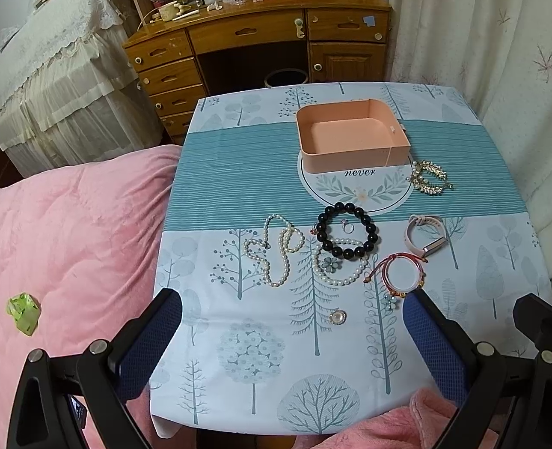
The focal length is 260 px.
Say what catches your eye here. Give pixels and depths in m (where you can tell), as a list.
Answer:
- tree-print cloth (248, 354): 0.312 m
- empty pink box (350, 136): 0.454 m
- pink quilted bed (55, 226)
- wooden desk (257, 37): 0.887 m
- pink watch band (426, 232)
- green scrap (23, 311)

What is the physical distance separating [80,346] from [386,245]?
0.698 metres

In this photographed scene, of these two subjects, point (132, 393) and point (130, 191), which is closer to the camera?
point (132, 393)

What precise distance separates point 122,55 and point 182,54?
1.240ft

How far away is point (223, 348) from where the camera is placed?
32.0 cm

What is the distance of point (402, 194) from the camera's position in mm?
385

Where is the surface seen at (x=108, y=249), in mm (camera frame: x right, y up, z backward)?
(-430, -66, -574)

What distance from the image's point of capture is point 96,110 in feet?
3.474

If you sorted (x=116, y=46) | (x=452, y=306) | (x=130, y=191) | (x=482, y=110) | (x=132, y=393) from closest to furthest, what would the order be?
(x=132, y=393)
(x=452, y=306)
(x=482, y=110)
(x=130, y=191)
(x=116, y=46)

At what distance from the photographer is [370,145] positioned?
0.438m

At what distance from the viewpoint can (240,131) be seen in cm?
50.0

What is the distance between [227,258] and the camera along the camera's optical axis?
379 mm

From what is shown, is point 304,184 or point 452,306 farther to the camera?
point 304,184

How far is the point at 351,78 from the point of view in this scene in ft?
3.381

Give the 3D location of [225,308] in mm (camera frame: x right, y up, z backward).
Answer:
(-69, -115, -345)

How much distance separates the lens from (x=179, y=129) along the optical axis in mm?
1362

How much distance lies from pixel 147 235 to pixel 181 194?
229 mm

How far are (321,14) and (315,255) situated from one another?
0.956m
